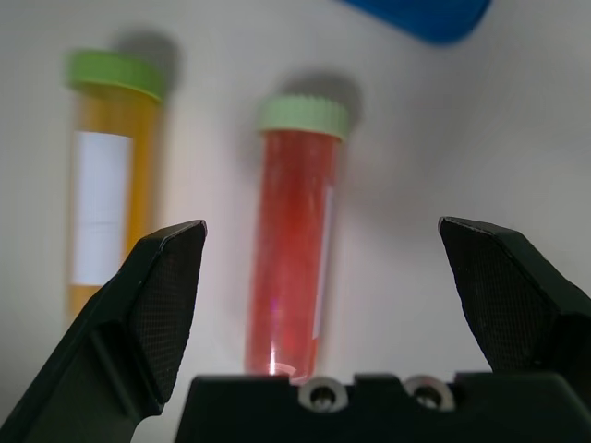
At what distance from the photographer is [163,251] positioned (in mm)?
75

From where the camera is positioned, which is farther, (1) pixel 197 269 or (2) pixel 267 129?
(2) pixel 267 129

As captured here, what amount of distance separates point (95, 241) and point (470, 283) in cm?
12.4

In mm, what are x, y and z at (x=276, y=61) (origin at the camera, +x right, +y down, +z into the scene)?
(-6, -67, 153)

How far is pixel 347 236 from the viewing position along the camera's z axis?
0.151m

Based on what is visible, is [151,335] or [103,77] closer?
[151,335]

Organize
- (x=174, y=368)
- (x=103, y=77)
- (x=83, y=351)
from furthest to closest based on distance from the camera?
1. (x=103, y=77)
2. (x=174, y=368)
3. (x=83, y=351)

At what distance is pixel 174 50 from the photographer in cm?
15.5

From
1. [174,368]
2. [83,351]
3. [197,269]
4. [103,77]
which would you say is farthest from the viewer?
[103,77]

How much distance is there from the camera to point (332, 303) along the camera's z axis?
0.152 meters

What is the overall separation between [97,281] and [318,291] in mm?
82

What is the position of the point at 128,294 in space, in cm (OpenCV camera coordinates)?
(-2.8, 1.3, 6.4)

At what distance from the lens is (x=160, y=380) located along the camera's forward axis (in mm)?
70

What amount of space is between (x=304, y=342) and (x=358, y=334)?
2.7cm

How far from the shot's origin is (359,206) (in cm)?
15.1

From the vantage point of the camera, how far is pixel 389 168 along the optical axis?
5.91 inches

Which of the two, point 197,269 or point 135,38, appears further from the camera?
point 135,38

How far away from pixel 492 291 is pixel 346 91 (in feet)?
0.337

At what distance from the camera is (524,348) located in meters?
0.068

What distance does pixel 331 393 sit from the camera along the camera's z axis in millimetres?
56

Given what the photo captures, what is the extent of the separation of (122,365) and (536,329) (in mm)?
73

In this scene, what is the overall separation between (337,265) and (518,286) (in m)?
0.086

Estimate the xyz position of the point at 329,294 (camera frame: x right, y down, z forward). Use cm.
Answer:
(1.6, 3.1, 15.2)
